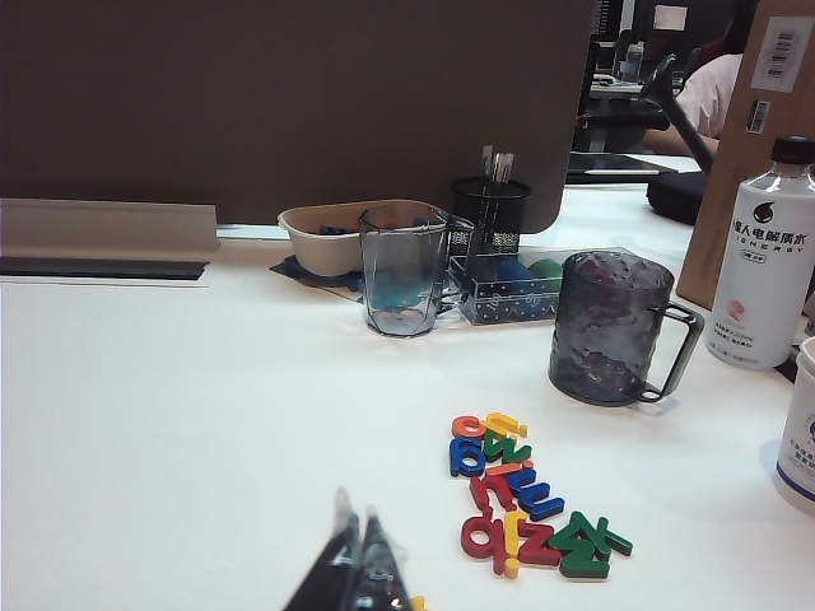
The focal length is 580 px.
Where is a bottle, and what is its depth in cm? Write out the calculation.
Location: (768, 264)
Opposite edges: (744, 367), (796, 135)
Span in the image = sqrt((796 - 744)^2 + (367 - 135)^2) = 238 px
Actual span ≈ 19.4 cm
Depth = focal length * actual span / span in the image = 580 * 19.4 / 238 = 47.3 cm
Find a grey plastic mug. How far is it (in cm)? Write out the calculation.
Location: (615, 304)
Opposite edges: (617, 404), (638, 257)
Span in the image = sqrt((638 - 617)^2 + (404 - 257)^2) = 148 px
Actual span ≈ 11.4 cm
Depth = focal length * actual span / span in the image = 580 * 11.4 / 148 = 44.7 cm
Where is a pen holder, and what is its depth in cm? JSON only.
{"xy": [490, 206], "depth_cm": 63.3}
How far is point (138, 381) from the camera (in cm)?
43.6
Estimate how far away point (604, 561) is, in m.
0.301
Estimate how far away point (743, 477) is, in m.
0.376
